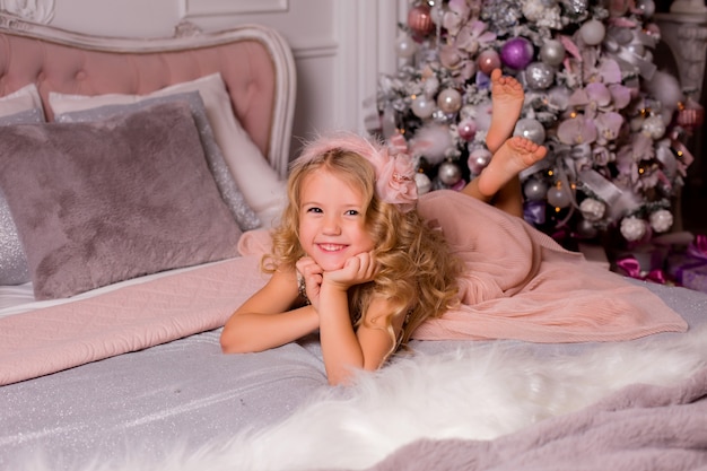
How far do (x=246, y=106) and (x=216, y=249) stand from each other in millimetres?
945

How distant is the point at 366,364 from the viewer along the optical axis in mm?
1802

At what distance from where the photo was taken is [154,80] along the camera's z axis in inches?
119

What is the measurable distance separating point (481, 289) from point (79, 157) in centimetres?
101

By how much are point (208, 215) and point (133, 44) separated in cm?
84

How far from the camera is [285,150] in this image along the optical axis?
11.1 ft

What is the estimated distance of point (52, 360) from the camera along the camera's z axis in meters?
1.84

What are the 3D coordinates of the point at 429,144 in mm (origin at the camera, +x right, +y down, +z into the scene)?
(257, -308, 3312)

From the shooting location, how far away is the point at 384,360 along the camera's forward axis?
72.6 inches

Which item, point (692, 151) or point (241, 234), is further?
point (692, 151)

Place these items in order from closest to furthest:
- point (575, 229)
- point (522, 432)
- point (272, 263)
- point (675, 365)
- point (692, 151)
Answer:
1. point (522, 432)
2. point (675, 365)
3. point (272, 263)
4. point (575, 229)
5. point (692, 151)

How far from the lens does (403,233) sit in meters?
1.92

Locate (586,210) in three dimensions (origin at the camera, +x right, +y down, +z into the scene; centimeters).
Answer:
(78, -8, 328)

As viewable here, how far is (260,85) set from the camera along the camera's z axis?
10.9ft

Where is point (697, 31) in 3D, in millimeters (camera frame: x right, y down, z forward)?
(1432, -851, 4098)

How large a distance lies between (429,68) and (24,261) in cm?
159

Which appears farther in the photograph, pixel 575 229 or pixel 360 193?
pixel 575 229

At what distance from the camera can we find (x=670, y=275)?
380 cm

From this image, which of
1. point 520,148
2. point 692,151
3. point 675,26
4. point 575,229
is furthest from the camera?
point 692,151

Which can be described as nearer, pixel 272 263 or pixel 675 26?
pixel 272 263

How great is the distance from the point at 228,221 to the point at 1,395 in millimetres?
914

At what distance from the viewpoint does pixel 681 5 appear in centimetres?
416

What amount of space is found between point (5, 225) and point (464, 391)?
1.28m
